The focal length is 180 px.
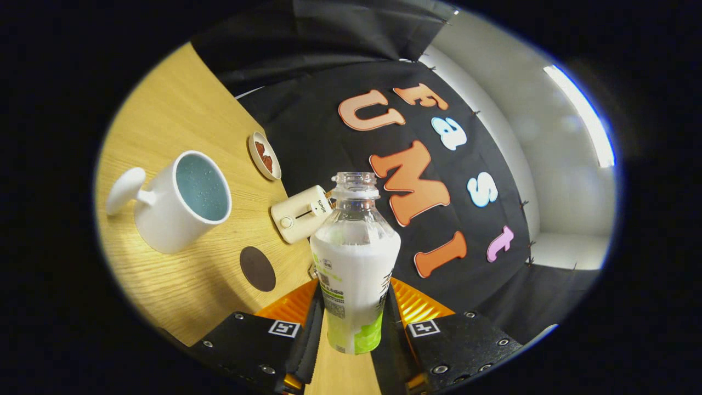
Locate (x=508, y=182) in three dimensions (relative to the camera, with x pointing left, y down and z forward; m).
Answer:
(-1.025, -0.167, 0.874)

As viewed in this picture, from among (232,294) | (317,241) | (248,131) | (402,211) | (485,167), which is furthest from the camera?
(485,167)

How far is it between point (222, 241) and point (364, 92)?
1023 mm

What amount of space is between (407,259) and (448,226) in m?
0.263

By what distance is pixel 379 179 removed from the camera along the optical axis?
2.368ft

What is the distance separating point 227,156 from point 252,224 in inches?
7.57

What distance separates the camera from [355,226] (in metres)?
0.100

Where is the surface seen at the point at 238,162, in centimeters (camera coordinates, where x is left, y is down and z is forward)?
(29.1, -12.2, 37.0)

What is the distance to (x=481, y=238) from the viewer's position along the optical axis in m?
0.767

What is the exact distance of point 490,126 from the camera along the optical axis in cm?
117.9

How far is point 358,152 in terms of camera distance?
74.1 centimetres

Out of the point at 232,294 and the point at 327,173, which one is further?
the point at 327,173

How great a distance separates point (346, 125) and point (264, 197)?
556 millimetres

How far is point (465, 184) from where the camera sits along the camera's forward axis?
0.790m

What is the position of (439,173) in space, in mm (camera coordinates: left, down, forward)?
(-392, -167, 771)

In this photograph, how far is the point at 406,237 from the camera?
712 millimetres

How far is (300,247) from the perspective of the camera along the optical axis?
499mm

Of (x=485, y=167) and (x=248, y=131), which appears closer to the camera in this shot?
(x=248, y=131)

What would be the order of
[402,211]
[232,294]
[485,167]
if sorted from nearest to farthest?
[232,294], [402,211], [485,167]

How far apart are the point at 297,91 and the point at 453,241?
1.211 metres

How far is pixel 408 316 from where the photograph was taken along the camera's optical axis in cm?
8.1

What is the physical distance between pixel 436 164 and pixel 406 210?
30.8 cm

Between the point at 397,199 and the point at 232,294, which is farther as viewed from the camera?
the point at 397,199
